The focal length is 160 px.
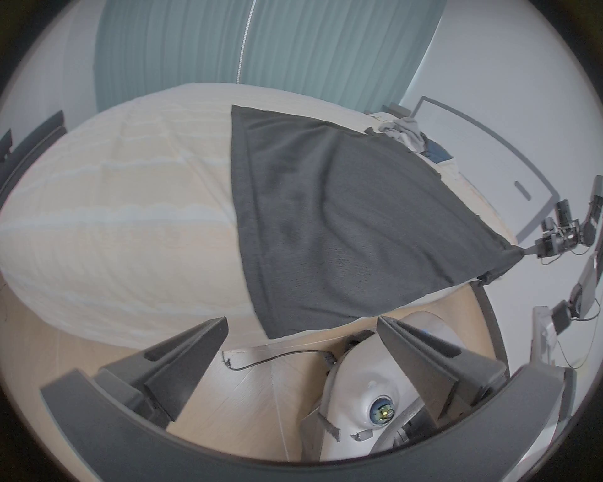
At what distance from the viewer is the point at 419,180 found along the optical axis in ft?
0.877

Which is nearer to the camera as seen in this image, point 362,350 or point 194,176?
point 194,176

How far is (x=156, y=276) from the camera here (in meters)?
0.082

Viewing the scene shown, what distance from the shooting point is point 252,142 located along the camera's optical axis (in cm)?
17.1

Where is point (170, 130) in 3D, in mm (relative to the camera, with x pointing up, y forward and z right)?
(160, 165, -188)

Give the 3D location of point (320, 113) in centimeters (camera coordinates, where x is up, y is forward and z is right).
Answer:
(41.8, 44.6, 6.4)

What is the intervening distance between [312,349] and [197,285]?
45.2 centimetres

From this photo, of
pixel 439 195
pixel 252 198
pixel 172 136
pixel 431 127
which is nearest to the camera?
pixel 252 198

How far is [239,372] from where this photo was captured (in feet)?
1.121

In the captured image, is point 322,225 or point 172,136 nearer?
point 322,225

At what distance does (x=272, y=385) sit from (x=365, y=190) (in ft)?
1.627

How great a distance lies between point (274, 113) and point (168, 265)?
33.7 centimetres

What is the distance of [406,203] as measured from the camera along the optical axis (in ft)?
0.642

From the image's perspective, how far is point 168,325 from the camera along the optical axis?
110 mm

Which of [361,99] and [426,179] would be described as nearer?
[426,179]

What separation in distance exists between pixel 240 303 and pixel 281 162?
137 millimetres

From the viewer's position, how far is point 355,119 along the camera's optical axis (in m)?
0.599

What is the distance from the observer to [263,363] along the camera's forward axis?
0.372 metres

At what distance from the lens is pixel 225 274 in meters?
0.098

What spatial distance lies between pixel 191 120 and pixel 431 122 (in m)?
1.876

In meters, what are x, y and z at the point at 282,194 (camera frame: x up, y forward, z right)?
(0.039, 0.133, -0.015)

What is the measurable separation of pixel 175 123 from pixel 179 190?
20.1 centimetres

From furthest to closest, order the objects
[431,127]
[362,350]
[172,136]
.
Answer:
1. [431,127]
2. [362,350]
3. [172,136]
